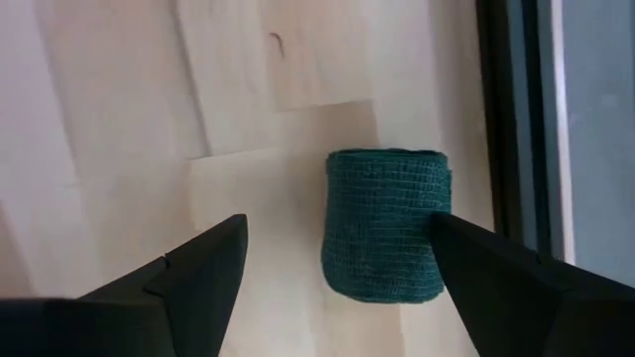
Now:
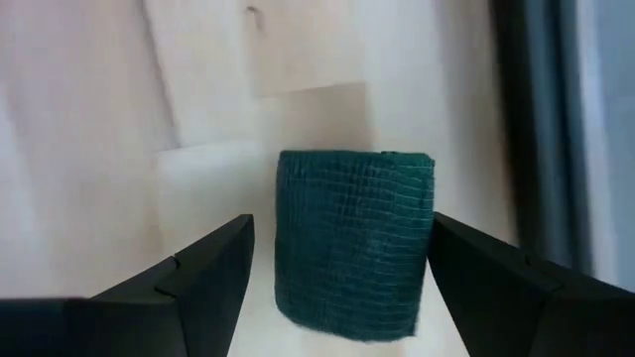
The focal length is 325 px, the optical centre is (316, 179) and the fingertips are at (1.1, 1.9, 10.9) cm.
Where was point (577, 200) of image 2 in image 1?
[551, 198]
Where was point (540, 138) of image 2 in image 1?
[520, 144]
